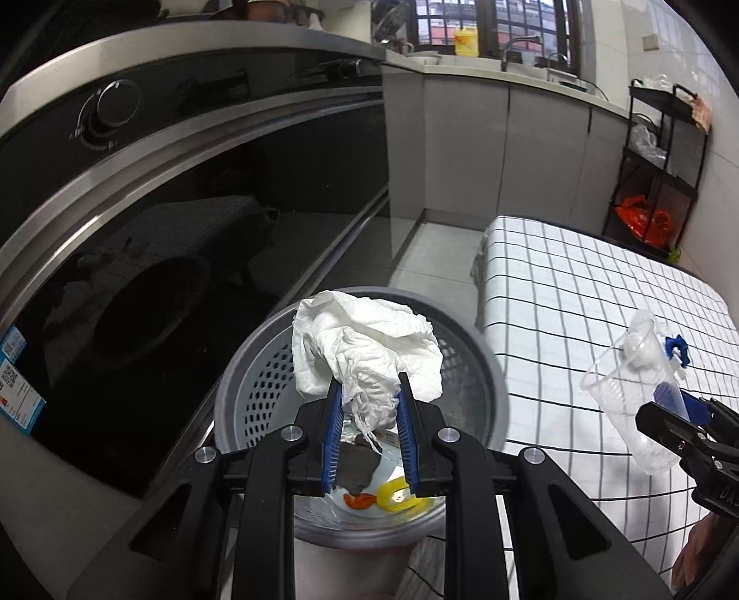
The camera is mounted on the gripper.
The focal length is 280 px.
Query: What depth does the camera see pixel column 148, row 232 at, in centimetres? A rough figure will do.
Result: 20cm
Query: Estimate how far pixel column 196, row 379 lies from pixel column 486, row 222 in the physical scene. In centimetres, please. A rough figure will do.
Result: 129cm
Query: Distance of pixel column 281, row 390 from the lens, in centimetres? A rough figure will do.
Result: 33cm
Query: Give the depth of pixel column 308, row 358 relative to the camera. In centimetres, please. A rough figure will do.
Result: 14cm
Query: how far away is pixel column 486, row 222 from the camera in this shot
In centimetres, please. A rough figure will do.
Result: 121cm
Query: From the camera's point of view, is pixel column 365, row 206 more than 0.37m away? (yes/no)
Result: yes
